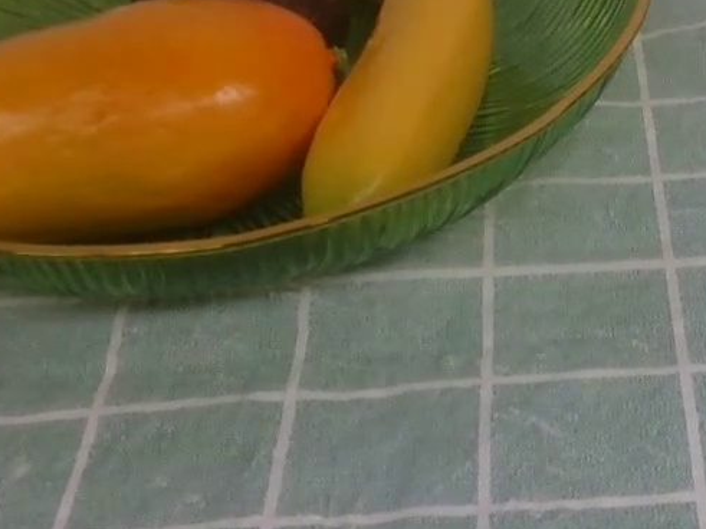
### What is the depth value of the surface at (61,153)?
346 mm

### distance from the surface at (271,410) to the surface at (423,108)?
96 mm

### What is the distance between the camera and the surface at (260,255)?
321 mm

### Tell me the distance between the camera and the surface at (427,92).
363 mm

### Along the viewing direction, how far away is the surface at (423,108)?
359 mm

